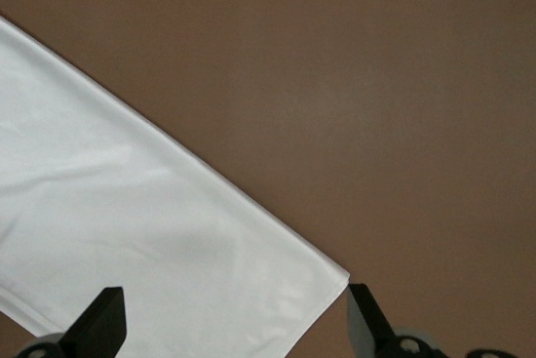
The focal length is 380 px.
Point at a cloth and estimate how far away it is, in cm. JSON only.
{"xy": [75, 200], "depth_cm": 56.9}
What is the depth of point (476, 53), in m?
0.565
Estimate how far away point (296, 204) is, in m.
0.569
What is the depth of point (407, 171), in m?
0.568
